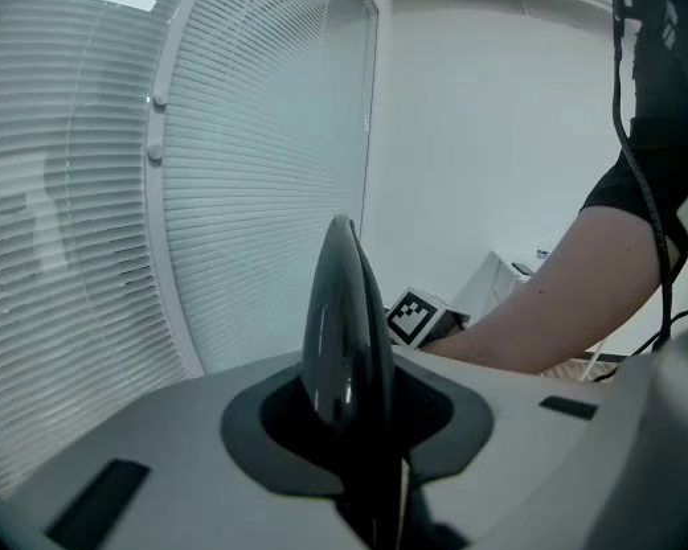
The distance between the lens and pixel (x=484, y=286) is 50.8 in.
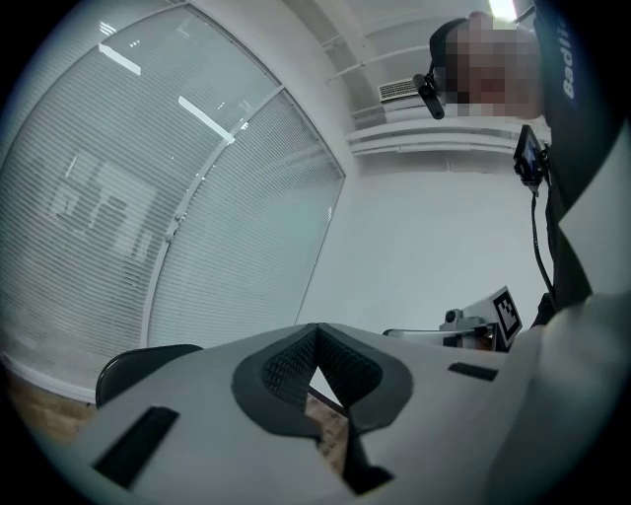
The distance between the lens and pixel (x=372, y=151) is 63.5 in.
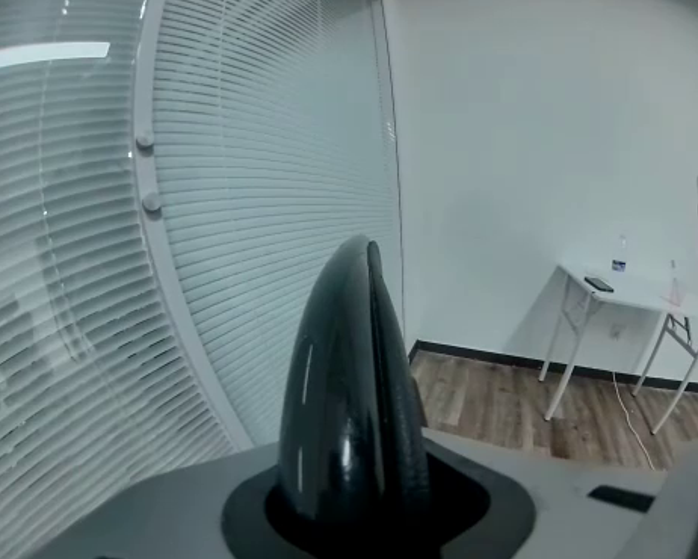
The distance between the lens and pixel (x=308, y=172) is 26.1 in.
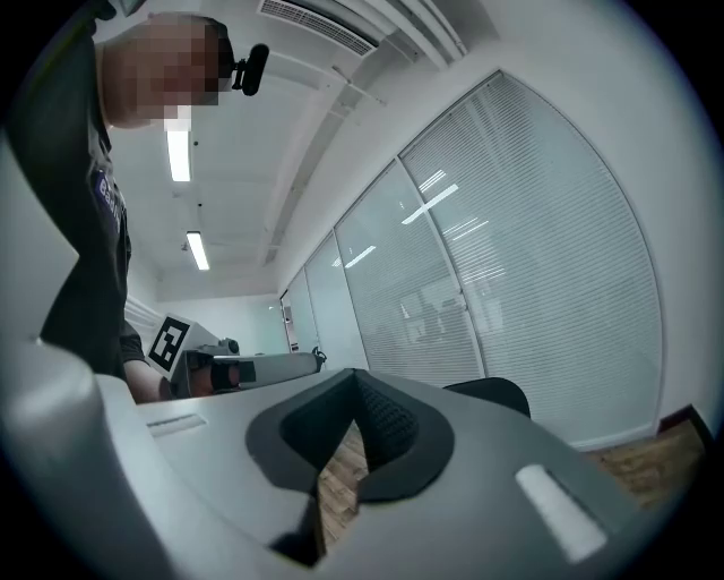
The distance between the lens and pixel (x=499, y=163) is 28.2 in.
